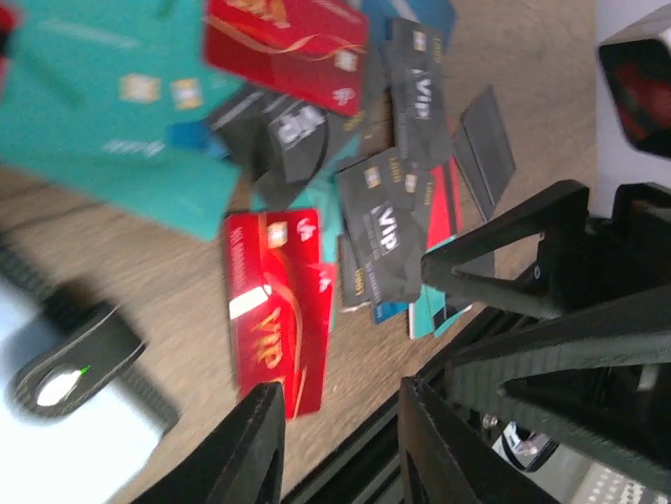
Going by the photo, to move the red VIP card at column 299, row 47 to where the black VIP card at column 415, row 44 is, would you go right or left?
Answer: right
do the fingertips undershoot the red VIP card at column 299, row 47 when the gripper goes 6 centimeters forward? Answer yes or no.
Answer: yes
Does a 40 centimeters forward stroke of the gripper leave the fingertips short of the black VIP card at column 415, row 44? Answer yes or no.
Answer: no
